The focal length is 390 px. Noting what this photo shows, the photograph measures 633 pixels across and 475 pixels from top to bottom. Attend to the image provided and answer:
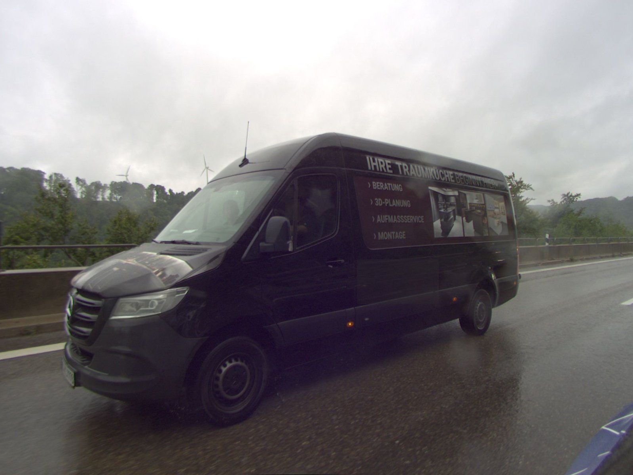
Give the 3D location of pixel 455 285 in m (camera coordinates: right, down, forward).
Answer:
(1.86, 0.61, 5.34)

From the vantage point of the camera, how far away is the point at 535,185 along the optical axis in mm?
37578

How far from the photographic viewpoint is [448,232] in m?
5.32

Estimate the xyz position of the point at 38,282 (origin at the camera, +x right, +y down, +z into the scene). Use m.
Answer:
(-4.50, 0.71, 6.18)

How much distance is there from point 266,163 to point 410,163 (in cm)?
181

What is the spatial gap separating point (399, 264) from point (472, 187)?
2270 millimetres

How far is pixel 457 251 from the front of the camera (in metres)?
5.49

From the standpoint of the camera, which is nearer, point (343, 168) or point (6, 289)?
point (343, 168)

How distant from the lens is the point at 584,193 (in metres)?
52.5

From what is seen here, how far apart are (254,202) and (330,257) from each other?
160cm

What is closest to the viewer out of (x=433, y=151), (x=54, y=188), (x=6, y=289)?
(x=433, y=151)

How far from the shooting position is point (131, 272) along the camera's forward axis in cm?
340

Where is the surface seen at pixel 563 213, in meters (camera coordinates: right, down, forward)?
(31.06, -2.93, 50.86)

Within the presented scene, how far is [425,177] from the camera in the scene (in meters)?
5.03

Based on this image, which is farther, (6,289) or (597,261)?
(597,261)

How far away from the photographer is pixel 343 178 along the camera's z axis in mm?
4166

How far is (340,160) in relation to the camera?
4.12 m

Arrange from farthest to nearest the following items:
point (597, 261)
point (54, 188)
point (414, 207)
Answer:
point (597, 261) > point (54, 188) > point (414, 207)

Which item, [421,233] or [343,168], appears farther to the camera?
[421,233]

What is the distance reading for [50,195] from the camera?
12.1 m

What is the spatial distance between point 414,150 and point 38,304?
6246mm

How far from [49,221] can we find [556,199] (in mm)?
59091

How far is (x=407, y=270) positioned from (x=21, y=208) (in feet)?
45.4
